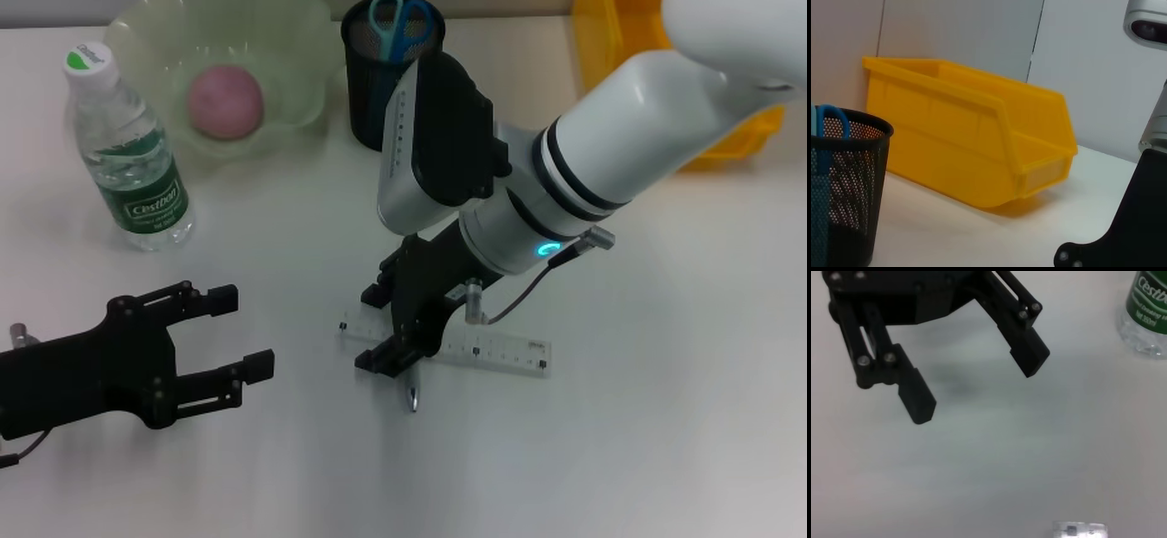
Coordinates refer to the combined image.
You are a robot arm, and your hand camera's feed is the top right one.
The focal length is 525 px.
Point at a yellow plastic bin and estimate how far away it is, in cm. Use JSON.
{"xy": [977, 132], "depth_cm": 51.7}
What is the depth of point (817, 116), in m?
0.385
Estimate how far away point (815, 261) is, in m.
0.355
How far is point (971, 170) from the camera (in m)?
0.530
